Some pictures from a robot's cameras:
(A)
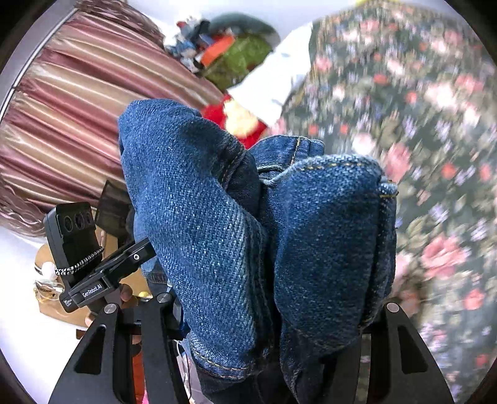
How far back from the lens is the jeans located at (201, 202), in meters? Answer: About 0.06 metres.
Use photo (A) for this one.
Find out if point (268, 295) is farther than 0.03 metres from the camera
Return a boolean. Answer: True
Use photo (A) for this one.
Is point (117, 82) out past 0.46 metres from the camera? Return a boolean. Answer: True
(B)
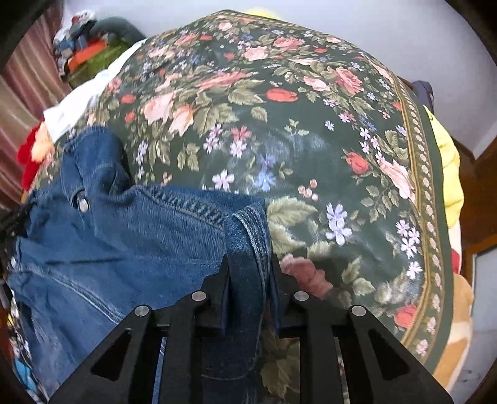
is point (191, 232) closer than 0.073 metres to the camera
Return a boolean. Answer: False
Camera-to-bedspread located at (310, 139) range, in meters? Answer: About 0.14 metres.
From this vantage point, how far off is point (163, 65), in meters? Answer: About 0.30 metres.
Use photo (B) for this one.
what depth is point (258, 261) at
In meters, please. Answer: About 0.09 metres.
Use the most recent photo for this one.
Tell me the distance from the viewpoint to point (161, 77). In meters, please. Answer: About 0.30 metres.
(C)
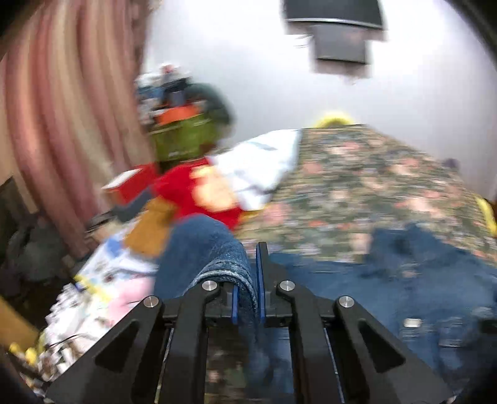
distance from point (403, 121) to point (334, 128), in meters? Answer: About 0.96 metres.
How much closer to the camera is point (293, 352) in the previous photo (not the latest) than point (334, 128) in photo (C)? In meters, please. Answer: 0.59 metres.
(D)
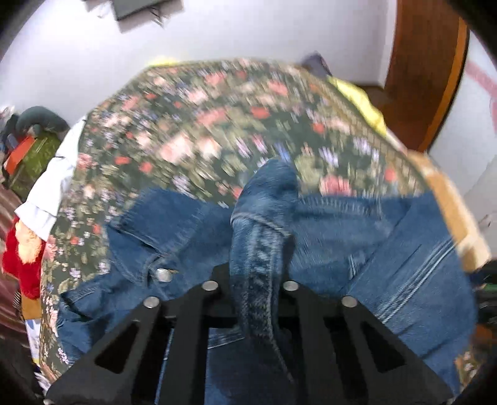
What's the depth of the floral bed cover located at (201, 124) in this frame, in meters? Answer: About 0.27 metres.
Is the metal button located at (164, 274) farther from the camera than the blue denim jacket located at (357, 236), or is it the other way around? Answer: The metal button.
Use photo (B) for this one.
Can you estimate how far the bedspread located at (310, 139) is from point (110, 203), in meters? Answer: About 0.18 metres.
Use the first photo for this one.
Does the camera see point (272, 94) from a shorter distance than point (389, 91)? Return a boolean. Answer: False
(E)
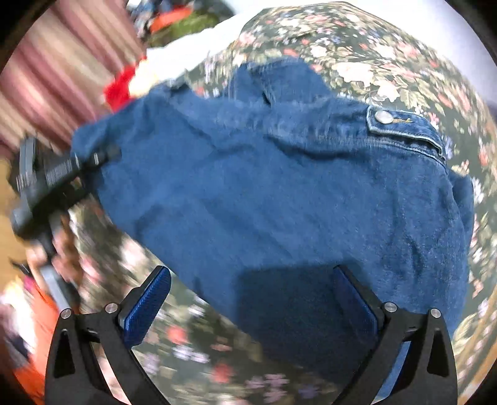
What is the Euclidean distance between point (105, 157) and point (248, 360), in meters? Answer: About 0.29 metres.
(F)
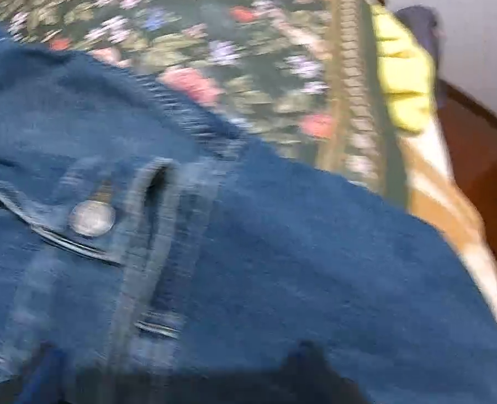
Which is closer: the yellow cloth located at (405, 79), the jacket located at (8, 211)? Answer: The jacket.
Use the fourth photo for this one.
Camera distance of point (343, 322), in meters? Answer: About 0.05 metres.
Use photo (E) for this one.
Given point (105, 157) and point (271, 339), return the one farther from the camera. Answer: Point (105, 157).
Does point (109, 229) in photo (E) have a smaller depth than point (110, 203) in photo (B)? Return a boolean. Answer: False
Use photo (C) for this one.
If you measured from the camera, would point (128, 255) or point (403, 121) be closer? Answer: Point (128, 255).
